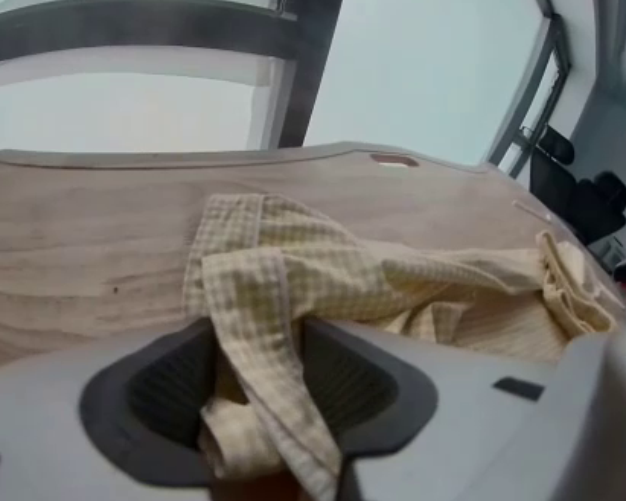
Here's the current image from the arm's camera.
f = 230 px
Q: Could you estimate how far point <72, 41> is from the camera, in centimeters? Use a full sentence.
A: Measured from the camera, point <72, 41> is 16.5 cm away.
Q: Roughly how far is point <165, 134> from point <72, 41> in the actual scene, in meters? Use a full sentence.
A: The 3D distance between point <165, 134> and point <72, 41> comes to 0.311 m.
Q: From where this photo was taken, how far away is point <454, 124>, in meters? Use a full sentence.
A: From the viewpoint of this photo, point <454, 124> is 1.031 m away.
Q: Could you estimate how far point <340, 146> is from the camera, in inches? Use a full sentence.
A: From the lens, point <340, 146> is about 13.6 in away.
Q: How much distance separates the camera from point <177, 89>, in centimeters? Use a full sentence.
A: The distance from the camera to point <177, 89> is 38.3 cm.
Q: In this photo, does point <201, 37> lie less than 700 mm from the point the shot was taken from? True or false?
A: True
